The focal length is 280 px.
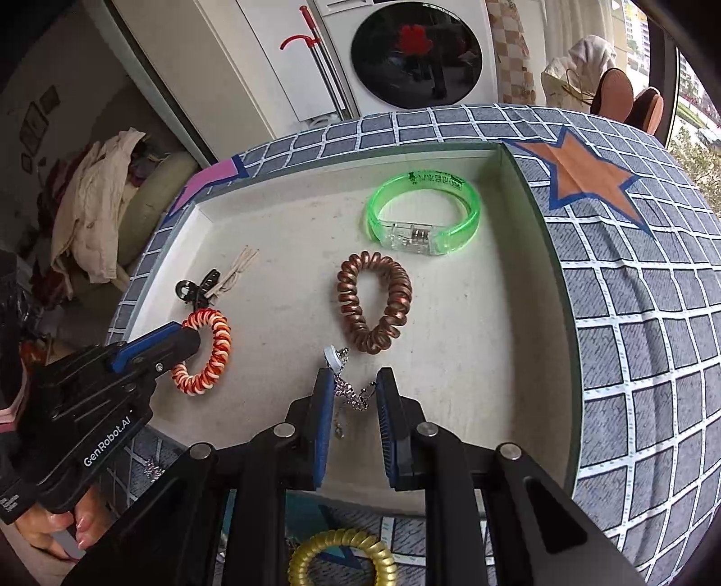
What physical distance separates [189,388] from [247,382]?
38 mm

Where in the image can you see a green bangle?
[424, 217]

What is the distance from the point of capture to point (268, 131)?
0.780 meters

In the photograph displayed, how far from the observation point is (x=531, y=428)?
3.88 inches

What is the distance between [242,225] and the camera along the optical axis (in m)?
0.237

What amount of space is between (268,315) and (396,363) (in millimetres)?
88

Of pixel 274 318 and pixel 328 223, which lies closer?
pixel 274 318

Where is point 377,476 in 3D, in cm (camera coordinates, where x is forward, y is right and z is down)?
(11.1, 1.2, 7.8)

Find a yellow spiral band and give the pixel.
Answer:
[343, 559]

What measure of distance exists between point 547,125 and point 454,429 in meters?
0.316

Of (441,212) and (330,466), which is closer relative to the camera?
(330,466)

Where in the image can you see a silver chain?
(352, 393)

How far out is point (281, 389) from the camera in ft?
0.481

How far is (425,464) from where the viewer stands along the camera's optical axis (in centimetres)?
6.5

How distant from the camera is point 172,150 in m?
0.852

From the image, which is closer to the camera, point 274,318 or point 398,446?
point 398,446

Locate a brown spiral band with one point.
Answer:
(374, 307)

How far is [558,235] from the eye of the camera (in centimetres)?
14.2

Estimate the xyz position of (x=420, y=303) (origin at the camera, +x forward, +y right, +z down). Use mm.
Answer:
(147, 37, -2)

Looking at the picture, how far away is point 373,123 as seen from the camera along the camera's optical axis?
26.9 centimetres
